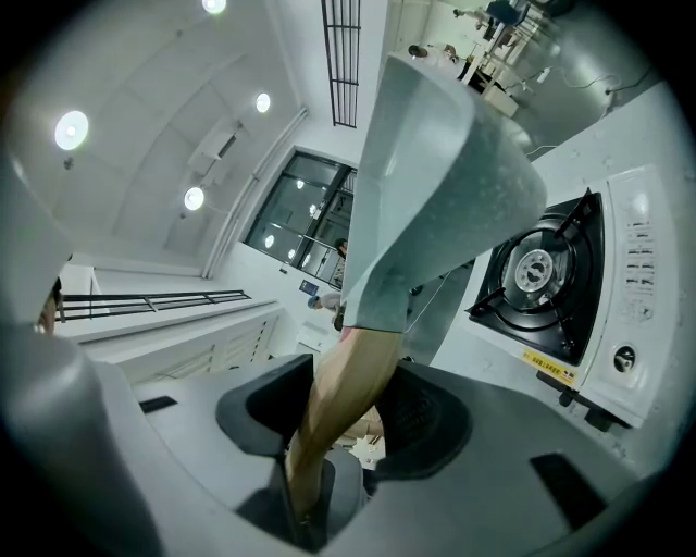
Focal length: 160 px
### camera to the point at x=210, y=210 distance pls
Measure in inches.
127.9 inches

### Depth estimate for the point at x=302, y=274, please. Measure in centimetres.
401.6 centimetres

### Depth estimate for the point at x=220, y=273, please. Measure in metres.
3.913 metres

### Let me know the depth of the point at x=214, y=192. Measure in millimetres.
3130 millimetres

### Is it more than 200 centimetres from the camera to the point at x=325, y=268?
yes

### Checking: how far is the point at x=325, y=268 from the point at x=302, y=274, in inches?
23.3 inches

